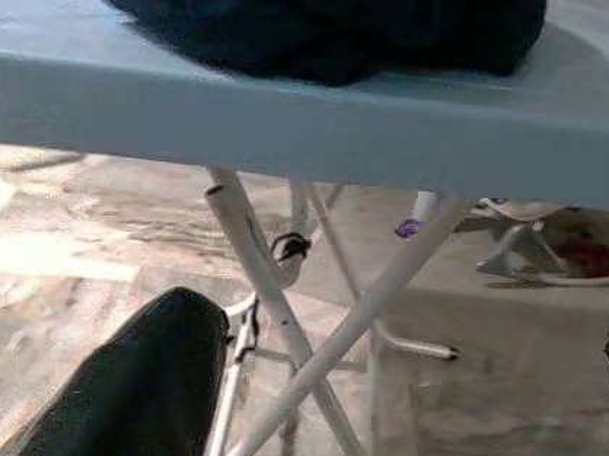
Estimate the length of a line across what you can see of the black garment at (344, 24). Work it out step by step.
Physical span ≈ 18.1 cm
Endpoints: (140, 24), (541, 24)
Apparent span = 541 − 140 = 401 px
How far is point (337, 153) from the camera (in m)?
0.253
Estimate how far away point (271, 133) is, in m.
0.247
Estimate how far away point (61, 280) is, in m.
1.218
